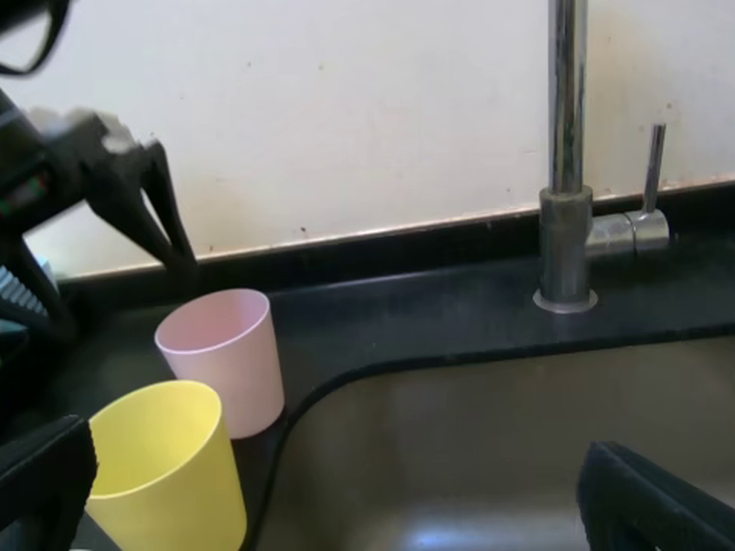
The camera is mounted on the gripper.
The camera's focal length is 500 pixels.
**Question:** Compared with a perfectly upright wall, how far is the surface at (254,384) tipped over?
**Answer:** 3°

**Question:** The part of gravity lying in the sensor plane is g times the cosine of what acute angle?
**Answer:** 28°

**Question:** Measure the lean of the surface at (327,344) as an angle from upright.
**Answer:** 90°

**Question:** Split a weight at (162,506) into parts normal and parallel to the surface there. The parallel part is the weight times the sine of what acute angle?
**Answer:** 86°

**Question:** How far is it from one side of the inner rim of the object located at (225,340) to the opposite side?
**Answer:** 7 cm

